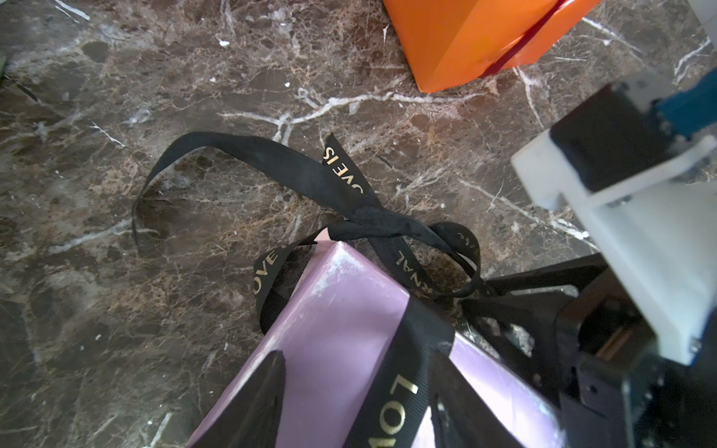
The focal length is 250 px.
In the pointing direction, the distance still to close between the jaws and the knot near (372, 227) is 0.100 m.
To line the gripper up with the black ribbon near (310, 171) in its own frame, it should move 0.033 m to the left and 0.037 m up.
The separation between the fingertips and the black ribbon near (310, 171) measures 0.128 m.
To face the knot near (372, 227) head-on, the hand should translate 0.013 m to the right and 0.003 m up.
